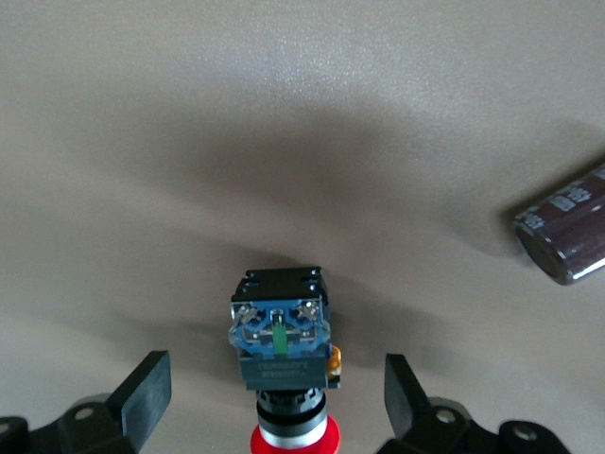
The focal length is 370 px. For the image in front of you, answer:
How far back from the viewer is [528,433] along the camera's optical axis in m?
0.09

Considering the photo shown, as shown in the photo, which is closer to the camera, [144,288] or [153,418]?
[153,418]

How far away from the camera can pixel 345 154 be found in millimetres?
137

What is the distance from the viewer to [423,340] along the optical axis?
0.521ft

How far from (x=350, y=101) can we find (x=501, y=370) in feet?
0.44

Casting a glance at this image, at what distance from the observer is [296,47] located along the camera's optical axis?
0.418 ft

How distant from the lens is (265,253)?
0.494 ft

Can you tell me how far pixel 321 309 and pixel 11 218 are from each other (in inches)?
5.26

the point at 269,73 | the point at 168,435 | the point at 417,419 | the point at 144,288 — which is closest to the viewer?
the point at 417,419

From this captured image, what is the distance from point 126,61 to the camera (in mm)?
131

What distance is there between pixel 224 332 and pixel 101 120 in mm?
99

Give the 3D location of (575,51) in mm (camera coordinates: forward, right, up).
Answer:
(124, 92, 60)

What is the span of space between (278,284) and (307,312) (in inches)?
0.64

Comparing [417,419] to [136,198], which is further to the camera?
[136,198]

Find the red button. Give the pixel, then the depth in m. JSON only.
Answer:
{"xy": [282, 364], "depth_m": 0.133}

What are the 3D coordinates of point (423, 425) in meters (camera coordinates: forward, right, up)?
(0.101, 0.033, -0.055)

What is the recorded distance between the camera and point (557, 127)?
131 mm

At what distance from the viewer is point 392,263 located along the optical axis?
0.15 m
